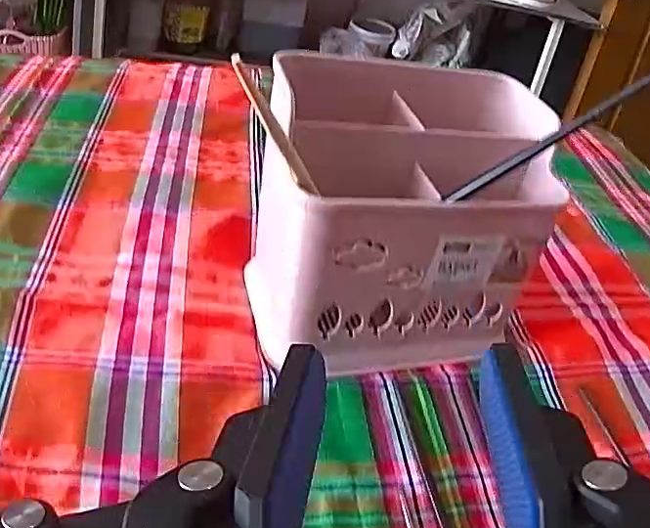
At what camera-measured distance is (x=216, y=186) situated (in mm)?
435

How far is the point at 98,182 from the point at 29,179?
0.173 ft

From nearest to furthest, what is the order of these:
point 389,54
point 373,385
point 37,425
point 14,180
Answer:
point 37,425, point 373,385, point 14,180, point 389,54

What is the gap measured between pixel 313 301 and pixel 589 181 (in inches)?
15.76

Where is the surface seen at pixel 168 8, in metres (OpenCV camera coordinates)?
(-0.406, -0.621, 1.368)

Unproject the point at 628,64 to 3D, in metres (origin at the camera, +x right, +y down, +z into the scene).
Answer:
(0.767, -0.503, 1.327)

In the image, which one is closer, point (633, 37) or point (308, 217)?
point (308, 217)

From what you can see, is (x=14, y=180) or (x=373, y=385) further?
(x=14, y=180)

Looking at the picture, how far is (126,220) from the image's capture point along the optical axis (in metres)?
0.38

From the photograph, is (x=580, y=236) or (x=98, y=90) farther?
(x=98, y=90)

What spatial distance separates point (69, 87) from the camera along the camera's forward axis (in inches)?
20.21

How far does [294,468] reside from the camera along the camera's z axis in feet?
0.30

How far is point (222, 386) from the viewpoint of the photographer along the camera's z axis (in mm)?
296

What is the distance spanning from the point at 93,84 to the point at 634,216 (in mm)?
536

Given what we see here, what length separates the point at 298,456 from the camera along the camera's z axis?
0.10 metres

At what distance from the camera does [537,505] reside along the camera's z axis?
7.2cm

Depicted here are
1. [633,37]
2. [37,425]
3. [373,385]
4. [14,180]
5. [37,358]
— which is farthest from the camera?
[633,37]

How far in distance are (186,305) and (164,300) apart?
0.01m

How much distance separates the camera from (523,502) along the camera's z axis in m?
0.08

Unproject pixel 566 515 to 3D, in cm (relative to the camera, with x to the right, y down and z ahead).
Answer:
(3.1, 3.4, 7.0)

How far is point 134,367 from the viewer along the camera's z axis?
29.2 centimetres

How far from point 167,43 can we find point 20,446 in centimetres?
136.9

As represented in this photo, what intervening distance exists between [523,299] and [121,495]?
285mm
